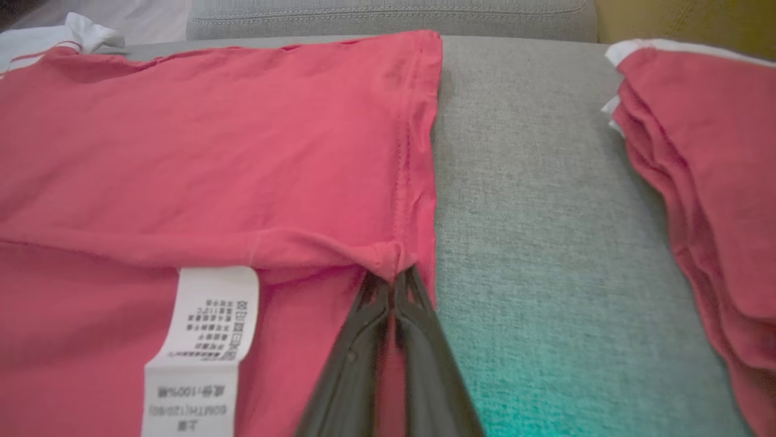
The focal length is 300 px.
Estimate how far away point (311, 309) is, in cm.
9.5
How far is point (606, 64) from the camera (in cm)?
18.7
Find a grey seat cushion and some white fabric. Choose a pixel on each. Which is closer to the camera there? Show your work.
Grey seat cushion: pixel (222, 19), depth: about 35.9 cm
White fabric: pixel (82, 35), depth: about 22.0 cm
Comparison: 22.0 < 35.9
Closer: white fabric
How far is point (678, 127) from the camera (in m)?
0.103
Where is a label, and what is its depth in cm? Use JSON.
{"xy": [214, 357], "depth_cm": 8.3}
